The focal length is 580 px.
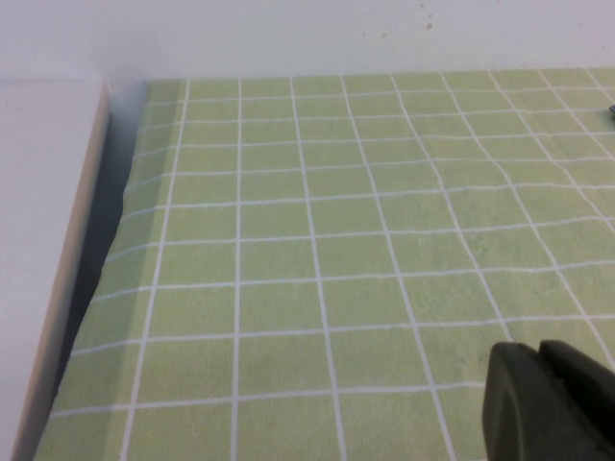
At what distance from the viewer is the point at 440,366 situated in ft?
1.026

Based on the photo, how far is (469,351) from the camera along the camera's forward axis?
32.1cm

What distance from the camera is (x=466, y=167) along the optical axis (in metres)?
0.469

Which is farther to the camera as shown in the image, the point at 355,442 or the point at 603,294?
the point at 603,294

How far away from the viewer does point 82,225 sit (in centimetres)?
42.6

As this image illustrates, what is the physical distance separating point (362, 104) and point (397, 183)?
0.449 feet

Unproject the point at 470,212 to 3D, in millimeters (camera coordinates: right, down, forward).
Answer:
(120, -18, 420)

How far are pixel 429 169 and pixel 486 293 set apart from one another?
0.143 metres

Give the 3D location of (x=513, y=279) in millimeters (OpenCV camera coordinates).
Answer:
(131, 26, 365)

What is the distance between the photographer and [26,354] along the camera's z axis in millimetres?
315

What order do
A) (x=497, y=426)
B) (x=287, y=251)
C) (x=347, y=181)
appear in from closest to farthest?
1. (x=497, y=426)
2. (x=287, y=251)
3. (x=347, y=181)

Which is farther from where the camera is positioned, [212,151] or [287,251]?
[212,151]

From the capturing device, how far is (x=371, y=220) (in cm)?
41.2

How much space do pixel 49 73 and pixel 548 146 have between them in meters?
0.466

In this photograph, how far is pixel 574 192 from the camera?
1.451 ft

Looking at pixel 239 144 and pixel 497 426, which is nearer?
pixel 497 426

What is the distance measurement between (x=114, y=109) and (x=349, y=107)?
242mm

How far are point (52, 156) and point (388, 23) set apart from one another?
33.6 cm

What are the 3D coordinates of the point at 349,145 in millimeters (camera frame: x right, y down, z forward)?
(39, -79, 495)

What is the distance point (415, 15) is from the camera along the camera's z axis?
0.572m

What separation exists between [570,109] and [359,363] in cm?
37.7

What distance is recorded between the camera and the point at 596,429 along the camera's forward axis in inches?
3.17

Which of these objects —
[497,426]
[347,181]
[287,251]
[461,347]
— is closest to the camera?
[497,426]
